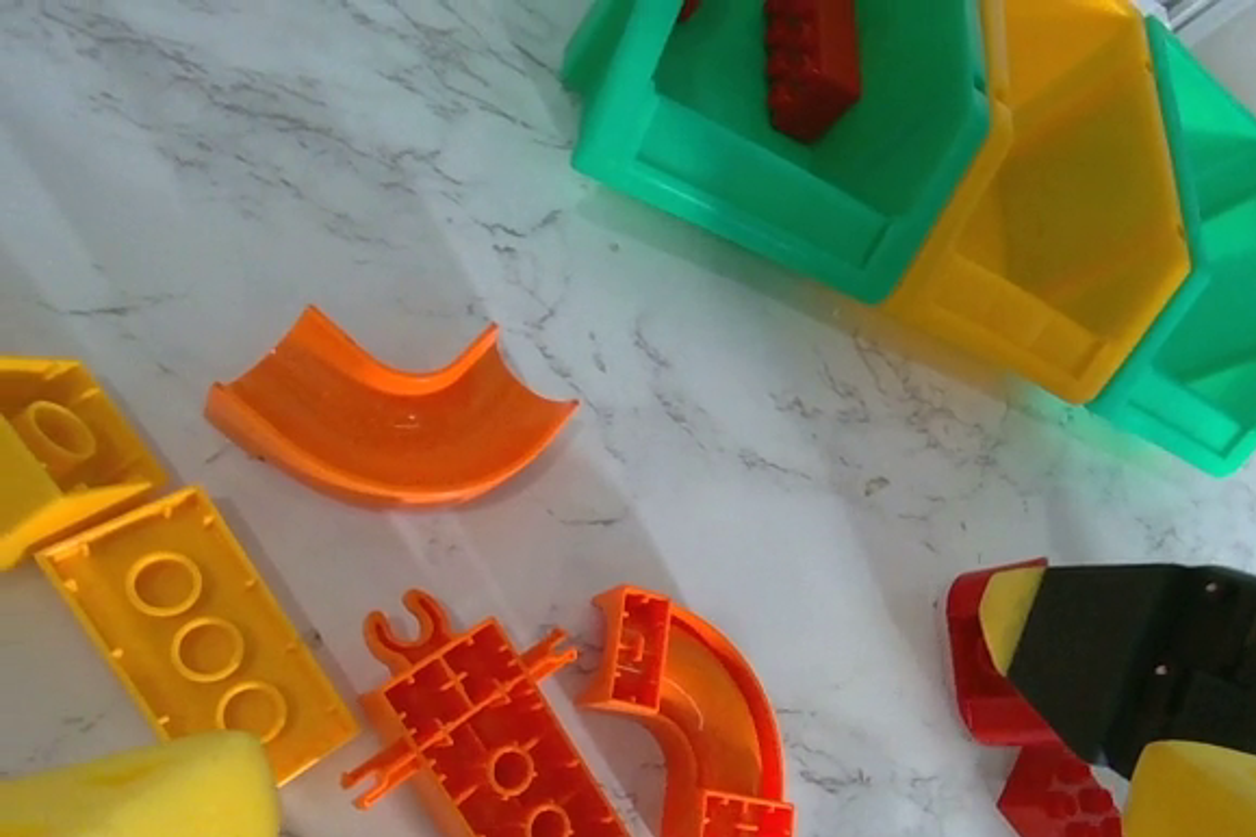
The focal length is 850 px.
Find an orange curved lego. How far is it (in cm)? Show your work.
Position in the image: (378, 434)
Edge pixels: (208, 393), (560, 427)
Apparent size = sqrt((560 - 208)^2 + (427 - 393)^2) = 354 px
Real size ≈ 8.2 cm
Distance from the camera = focal length * real size / apparent size = 850 * 8.2 / 354 = 19.7 cm
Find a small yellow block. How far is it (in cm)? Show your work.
Position in the image: (165, 590)
Edge pixels: (115, 518), (293, 775)
Apparent size = sqrt((293 - 115)^2 + (775 - 518)^2) = 313 px
Real size ≈ 6.3 cm
Distance from the camera = focal length * real size / apparent size = 850 * 6.3 / 313 = 17.1 cm
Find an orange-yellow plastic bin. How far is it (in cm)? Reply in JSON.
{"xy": [1053, 259], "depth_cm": 38.3}
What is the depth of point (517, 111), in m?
0.269
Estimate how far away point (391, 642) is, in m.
0.190
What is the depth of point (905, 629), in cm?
30.6
